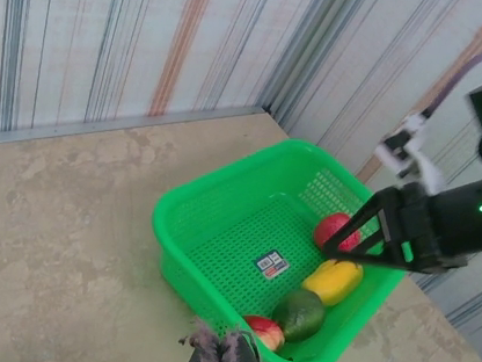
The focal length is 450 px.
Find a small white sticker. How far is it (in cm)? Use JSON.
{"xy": [271, 263], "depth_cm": 66.2}
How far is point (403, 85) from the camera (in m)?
0.786
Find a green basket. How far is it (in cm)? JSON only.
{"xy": [258, 205], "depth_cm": 72.5}
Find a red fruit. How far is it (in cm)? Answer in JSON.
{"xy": [263, 327], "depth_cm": 52.1}
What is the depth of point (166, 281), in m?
0.576
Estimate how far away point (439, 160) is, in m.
0.766
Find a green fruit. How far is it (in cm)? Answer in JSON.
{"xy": [300, 312], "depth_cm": 55.7}
